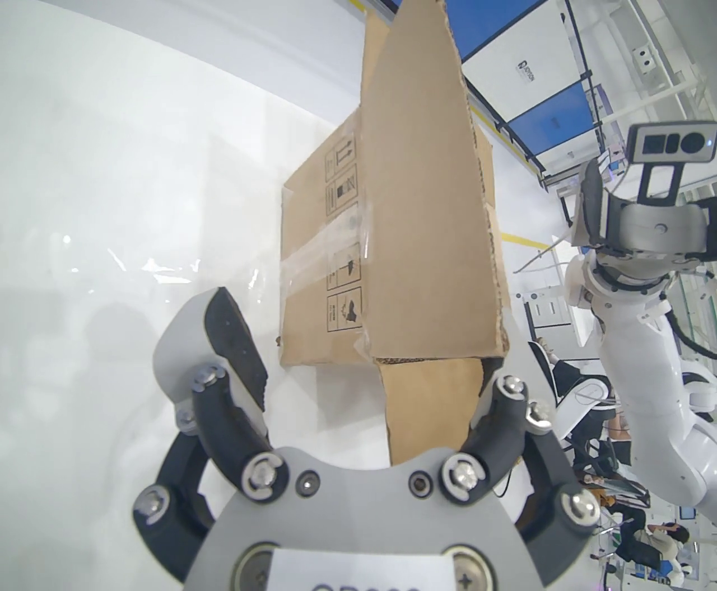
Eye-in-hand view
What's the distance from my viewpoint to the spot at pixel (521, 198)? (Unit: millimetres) 3711mm
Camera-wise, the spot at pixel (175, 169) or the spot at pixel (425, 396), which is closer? the spot at pixel (425, 396)
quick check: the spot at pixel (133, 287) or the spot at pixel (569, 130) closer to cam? the spot at pixel (133, 287)
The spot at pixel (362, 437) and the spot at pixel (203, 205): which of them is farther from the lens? the spot at pixel (362, 437)
